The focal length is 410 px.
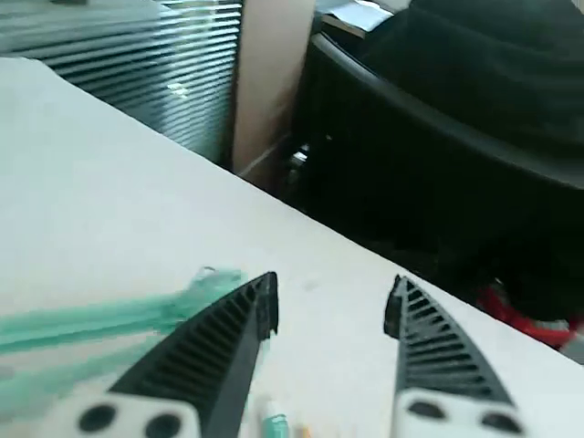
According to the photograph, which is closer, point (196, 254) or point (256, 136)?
point (196, 254)

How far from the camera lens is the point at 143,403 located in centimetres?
7.7

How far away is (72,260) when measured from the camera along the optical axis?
387 millimetres

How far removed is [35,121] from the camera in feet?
1.72

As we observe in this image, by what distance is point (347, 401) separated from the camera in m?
0.36

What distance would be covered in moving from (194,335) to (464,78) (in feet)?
1.94

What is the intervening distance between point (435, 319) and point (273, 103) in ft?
4.23

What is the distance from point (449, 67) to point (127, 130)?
459mm

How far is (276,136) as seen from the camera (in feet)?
4.76

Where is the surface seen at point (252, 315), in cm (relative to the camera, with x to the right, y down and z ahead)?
(-1.3, 2.6, 11.3)

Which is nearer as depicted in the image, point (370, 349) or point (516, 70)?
point (370, 349)

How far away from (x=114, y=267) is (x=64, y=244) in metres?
0.06

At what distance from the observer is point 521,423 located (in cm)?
7.5

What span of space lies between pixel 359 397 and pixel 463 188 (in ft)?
1.18

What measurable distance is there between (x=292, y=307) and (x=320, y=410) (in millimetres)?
100

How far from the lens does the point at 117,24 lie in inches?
33.05

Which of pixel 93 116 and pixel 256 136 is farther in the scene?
pixel 256 136

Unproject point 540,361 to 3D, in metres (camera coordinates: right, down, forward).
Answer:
(0.264, 0.156, 0.452)

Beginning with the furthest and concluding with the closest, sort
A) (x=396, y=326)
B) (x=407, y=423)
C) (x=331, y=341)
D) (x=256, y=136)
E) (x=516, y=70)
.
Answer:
(x=256, y=136)
(x=516, y=70)
(x=331, y=341)
(x=396, y=326)
(x=407, y=423)

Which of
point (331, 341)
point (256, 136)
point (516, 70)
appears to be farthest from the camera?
point (256, 136)

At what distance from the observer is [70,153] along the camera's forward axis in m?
0.49

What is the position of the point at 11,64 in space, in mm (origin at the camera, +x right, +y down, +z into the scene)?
(-425, -228, 603)

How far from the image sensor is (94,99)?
592 mm
